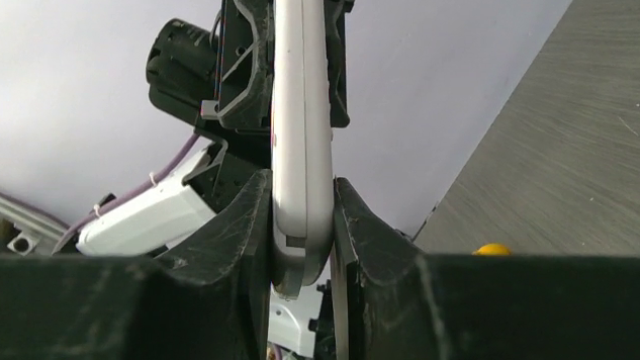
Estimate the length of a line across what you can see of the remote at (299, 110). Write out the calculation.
Actual span ≈ 1.8 cm
Edges: (270, 111), (330, 110)
Apparent span = √((330 − 270)² + (111 − 110)²) = 60 px
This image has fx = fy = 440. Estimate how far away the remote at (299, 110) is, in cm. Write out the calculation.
Depth = focal length × actual span / apparent span = 440 × 1.8 / 60 = 13.2 cm
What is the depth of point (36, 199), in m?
0.77
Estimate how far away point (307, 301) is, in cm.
47.2
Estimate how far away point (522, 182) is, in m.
0.52
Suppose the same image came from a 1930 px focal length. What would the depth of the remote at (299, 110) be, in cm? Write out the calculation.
Depth = focal length × actual span / apparent span = 1930 × 1.8 / 60 = 57.9 cm
